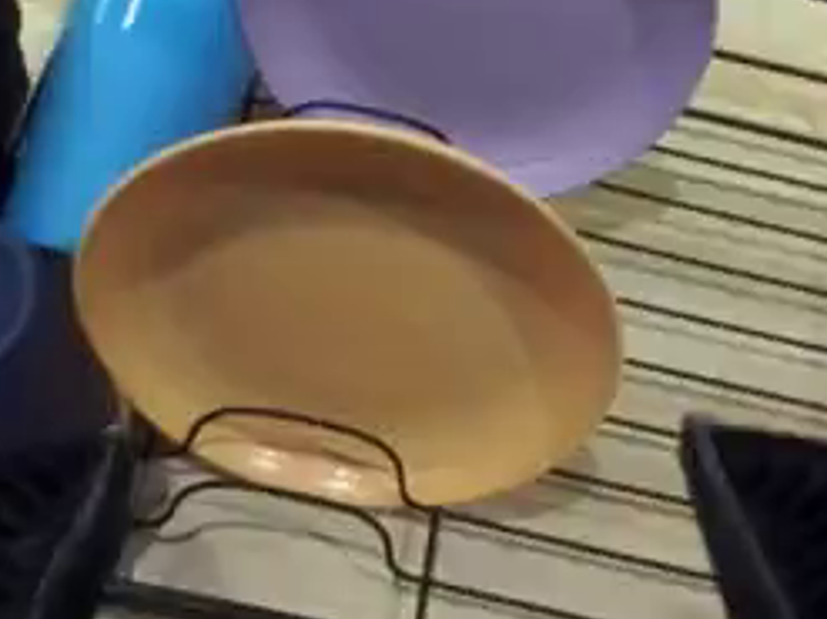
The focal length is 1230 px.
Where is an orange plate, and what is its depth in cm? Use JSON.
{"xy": [333, 279], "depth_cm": 39.6}
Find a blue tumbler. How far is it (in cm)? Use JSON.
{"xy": [148, 75], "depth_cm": 43.7}
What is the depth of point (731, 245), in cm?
54.4
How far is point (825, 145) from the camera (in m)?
0.573
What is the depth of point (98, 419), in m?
0.370
